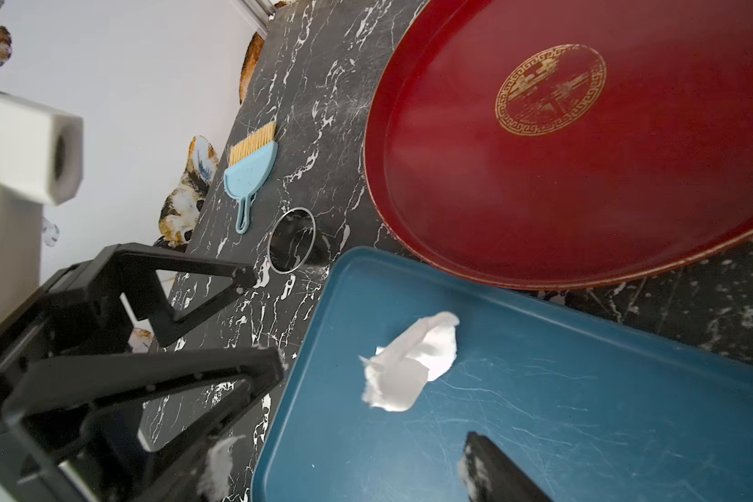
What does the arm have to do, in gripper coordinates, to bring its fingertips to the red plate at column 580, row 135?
right by 16.9 cm, then up by 7.5 cm, then forward by 17.8 cm
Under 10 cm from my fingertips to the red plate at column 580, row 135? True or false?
false
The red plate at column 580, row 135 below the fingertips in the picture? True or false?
false
